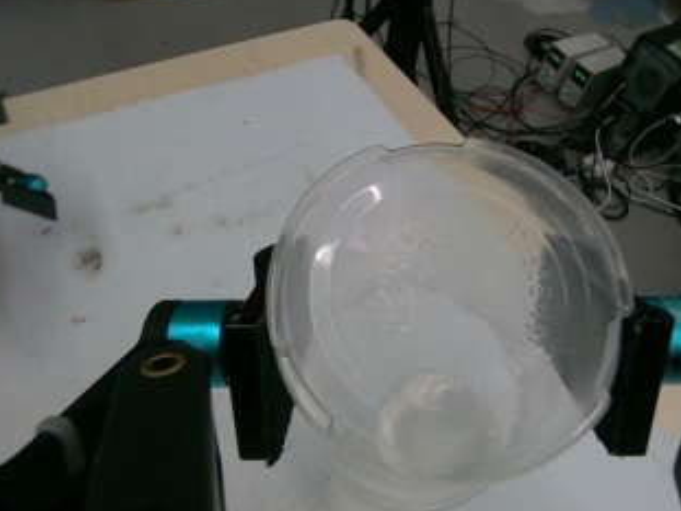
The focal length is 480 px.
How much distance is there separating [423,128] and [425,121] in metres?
0.01

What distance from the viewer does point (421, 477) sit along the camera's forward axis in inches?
2.96

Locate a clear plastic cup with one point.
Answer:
(447, 327)

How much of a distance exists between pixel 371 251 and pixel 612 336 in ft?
0.14

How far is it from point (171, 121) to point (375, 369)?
495 mm

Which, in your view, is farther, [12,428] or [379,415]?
[12,428]

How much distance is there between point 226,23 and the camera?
1.70m

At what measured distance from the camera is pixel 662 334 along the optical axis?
74mm

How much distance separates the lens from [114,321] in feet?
1.28

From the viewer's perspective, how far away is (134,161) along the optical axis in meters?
0.48

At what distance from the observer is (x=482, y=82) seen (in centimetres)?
167.9

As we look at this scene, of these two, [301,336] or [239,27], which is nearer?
[301,336]

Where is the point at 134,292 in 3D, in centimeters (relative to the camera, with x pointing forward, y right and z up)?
(40.3, -16.8, -3.0)

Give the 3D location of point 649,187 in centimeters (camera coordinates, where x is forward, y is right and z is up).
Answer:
(141.8, 96.8, 21.3)

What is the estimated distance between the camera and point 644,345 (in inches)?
2.94

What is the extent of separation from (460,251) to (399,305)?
15 millimetres

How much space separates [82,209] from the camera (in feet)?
1.46

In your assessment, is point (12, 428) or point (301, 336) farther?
point (12, 428)
